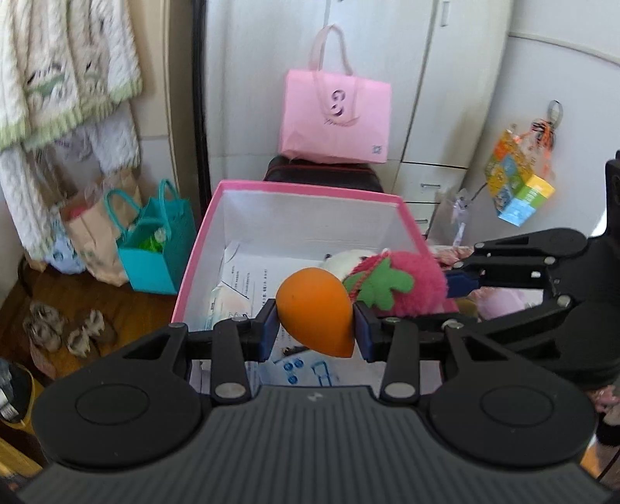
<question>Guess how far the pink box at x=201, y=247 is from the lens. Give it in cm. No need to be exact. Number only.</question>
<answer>23</answer>
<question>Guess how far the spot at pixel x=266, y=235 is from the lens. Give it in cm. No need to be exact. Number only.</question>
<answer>34</answer>
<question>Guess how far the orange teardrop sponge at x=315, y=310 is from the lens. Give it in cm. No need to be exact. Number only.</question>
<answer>13</answer>
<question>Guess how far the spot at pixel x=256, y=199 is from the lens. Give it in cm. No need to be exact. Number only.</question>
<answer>31</answer>
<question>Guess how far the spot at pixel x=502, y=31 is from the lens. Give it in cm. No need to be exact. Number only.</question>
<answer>69</answer>
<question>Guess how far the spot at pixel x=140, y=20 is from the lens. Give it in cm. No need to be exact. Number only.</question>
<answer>62</answer>
